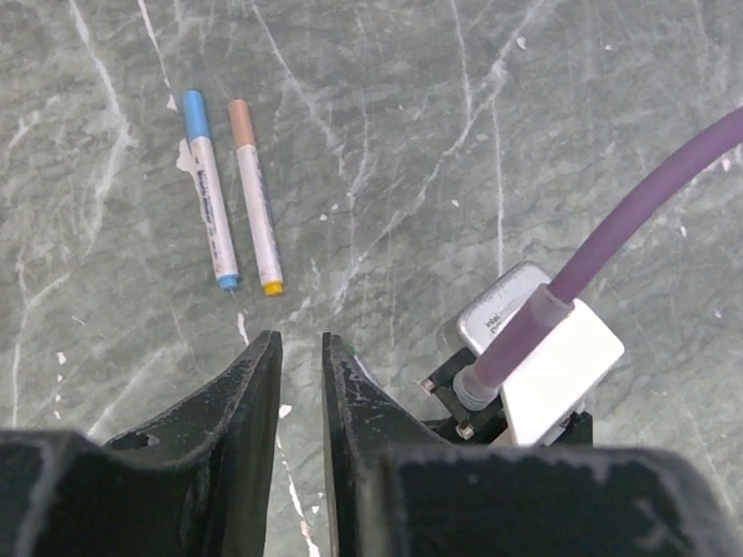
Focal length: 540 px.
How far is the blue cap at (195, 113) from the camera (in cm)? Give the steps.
Physical size ~ 2.9 cm
Edges: (191, 90), (199, 137)
Size in pixels = sqrt((199 - 191)**2 + (137 - 90)**2) = 48 px
Depth = focal length * physical size / size in pixels = 540 * 2.9 / 48 = 32.6 cm
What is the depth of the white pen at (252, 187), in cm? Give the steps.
Physical size ~ 12.4 cm
Edges: (235, 99), (274, 295)
Size in pixels = sqrt((274 - 235)**2 + (295 - 99)**2) = 200 px
Depth = focal length * physical size / size in pixels = 540 * 12.4 / 200 = 33.5 cm
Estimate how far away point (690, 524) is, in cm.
3.1
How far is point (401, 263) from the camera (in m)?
0.348
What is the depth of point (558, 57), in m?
0.402
